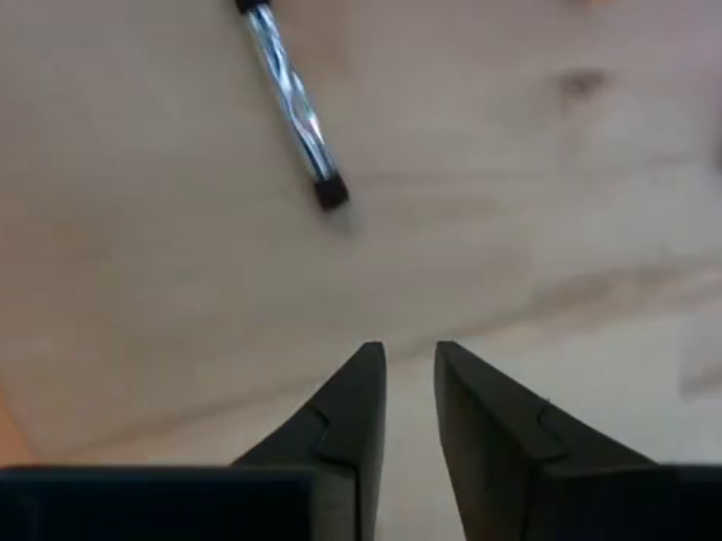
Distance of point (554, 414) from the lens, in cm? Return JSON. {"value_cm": 7.0}
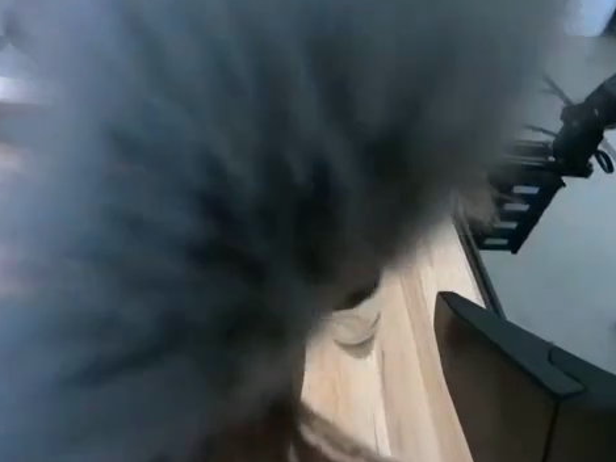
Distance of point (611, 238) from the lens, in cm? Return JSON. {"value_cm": 189.9}
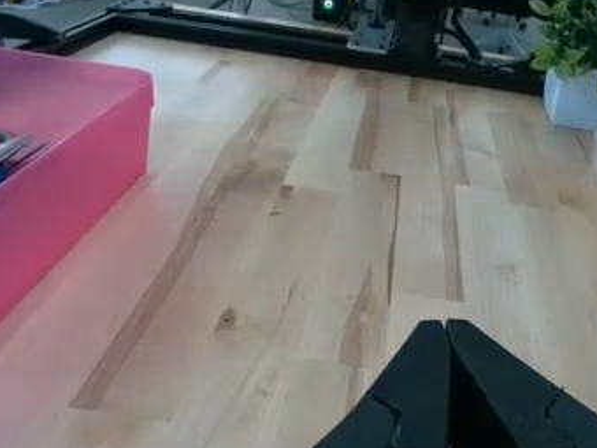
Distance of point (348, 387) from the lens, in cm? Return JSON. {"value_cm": 26.5}
